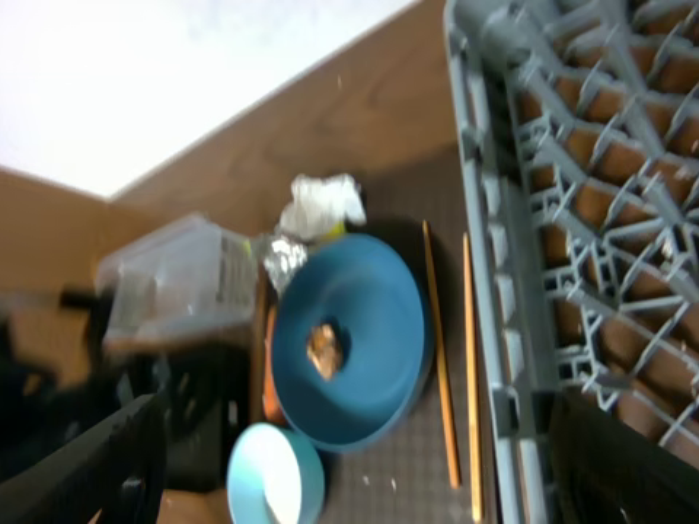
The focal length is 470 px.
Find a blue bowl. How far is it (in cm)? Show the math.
Pixel: (353, 290)
Opposite edges: (283, 411), (414, 279)
Span in the image = √((414 − 283)² + (411 − 279)²) = 186 px
Real span ≈ 19.1 cm
Distance = focal length × real span ÷ span in the image = 470 × 19.1 ÷ 186 = 48.3 cm
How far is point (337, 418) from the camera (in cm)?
47.3
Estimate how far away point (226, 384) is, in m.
0.580
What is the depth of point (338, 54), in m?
0.637
